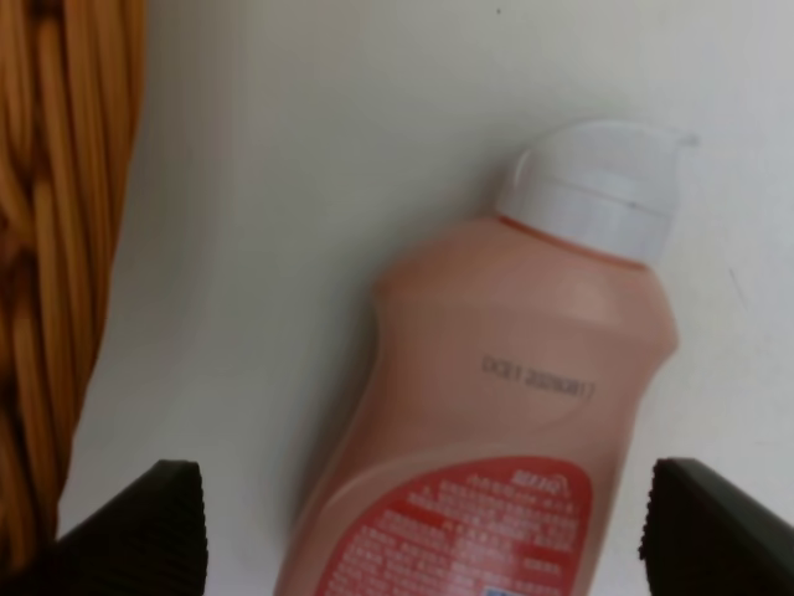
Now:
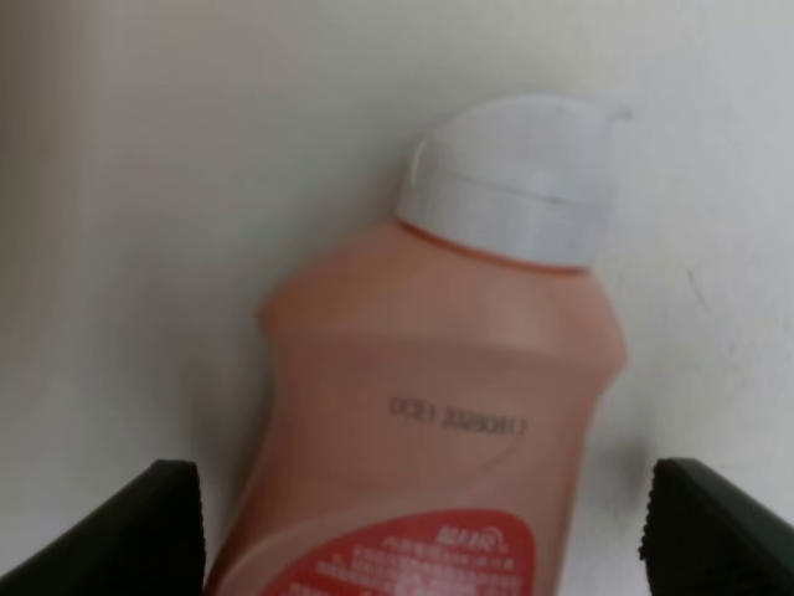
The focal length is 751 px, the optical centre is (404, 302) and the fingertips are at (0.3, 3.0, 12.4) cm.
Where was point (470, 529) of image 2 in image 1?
[540, 474]
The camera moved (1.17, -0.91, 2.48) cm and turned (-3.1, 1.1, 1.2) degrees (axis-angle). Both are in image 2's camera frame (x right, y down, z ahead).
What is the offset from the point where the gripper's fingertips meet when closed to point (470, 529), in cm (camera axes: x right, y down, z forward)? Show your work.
Same point in image 1: (540, 474)
Lens distortion: small
Without the rotation = (540, 474) rotated by (3.1, -1.1, -1.2) degrees = (527, 429)
Parallax in y = 429 - 529 = -100 px
Pixels from centre = 429 - 302 = 127 px
Depth = (focal length * move down - pixels from centre * move ahead) / parallax = (751 * (-0.91) - 127 * 2.48) / (-100) = (-683.41 - 314.96) / (-100) = -998.37 / (-100) = 10.0 cm
Right of the camera = (x - centre x) * depth / focal length = (470 - 404) * 10.0 / 751 = 0.9 cm
Down from the camera = (y - centre y) * depth / focal length = (529 - 302) * 10.0 / 751 = 3.0 cm
From the fingertips = (right, down, depth) - fingertips = (0.9, 3.0, 10.0) - (0.3, 3.0, 12.4) = (0.6, 0.0, -2.4) cm
Is that point where the fingertips would close? yes
